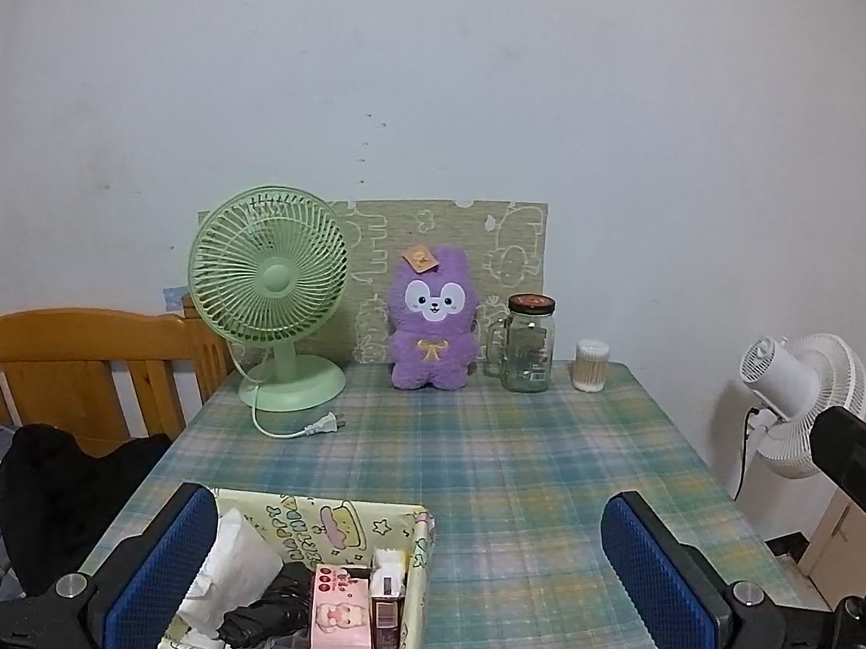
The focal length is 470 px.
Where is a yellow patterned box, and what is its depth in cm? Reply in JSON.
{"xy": [320, 619], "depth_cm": 27.4}
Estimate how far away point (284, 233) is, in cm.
54.9
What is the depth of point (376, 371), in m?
0.787
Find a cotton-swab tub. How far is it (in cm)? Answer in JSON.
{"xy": [591, 365], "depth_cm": 68.3}
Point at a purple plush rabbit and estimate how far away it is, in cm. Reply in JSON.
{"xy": [429, 320], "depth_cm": 69.1}
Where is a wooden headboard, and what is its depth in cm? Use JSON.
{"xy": [77, 362], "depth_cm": 81.3}
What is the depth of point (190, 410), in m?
0.864
